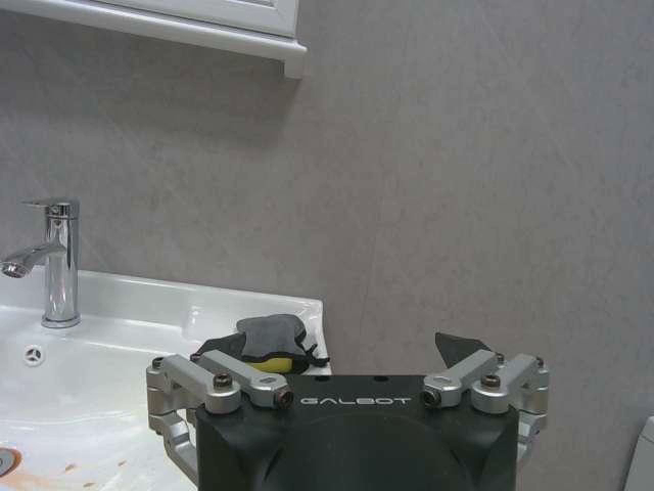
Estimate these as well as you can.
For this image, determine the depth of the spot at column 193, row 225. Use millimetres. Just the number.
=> 663
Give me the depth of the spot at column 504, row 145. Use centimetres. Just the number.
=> 68.9
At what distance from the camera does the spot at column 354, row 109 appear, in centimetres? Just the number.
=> 66.0
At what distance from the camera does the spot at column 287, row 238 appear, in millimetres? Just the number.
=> 683
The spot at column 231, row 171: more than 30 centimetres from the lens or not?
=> yes
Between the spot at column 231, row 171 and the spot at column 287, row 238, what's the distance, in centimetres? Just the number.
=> 14.6
